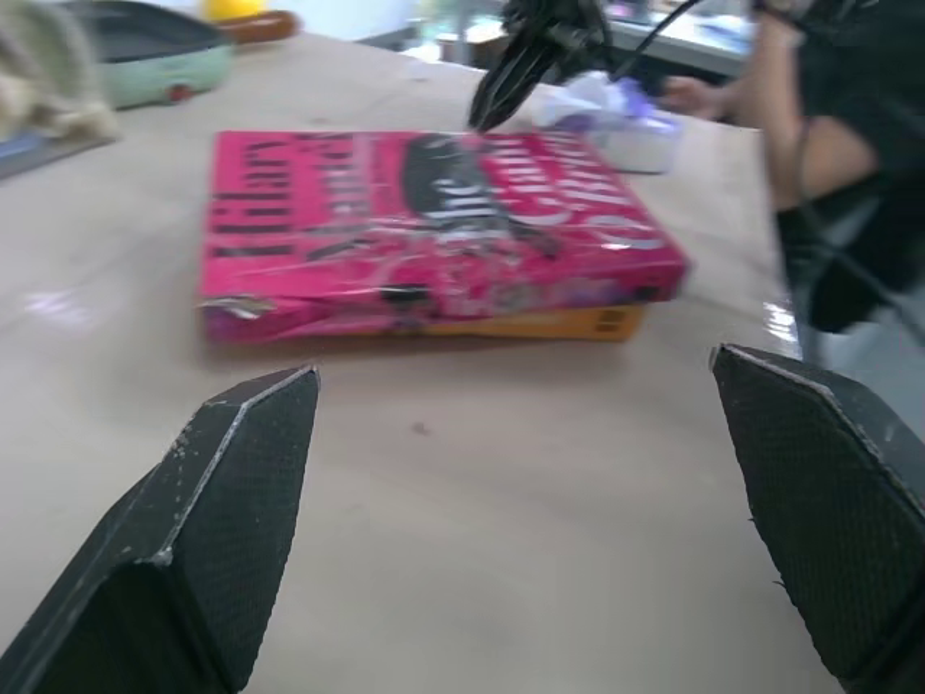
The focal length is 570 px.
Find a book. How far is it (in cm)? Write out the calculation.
Position in the image: (435, 217)
Edges: (203, 237), (669, 237)
Apparent span = 669 - 203 = 466 px
Physical span ≈ 23.1 cm
Depth = focal length * physical span / apparent span = 570 * 23.1 / 466 = 28.3 cm
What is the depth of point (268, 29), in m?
0.66
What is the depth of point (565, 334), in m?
0.31
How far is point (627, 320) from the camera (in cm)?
31.0
